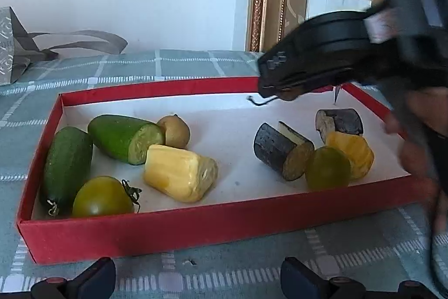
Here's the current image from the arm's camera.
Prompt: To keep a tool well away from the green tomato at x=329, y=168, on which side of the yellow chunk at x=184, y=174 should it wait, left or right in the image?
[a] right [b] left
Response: b

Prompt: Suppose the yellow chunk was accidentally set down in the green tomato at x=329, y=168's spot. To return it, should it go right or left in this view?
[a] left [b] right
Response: a

